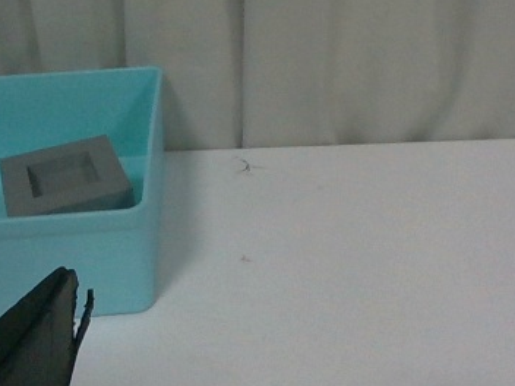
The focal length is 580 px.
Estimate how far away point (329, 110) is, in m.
0.613
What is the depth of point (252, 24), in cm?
54.8
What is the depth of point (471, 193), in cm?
55.9
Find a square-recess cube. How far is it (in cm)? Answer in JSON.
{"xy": [76, 177], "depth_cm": 46.4}
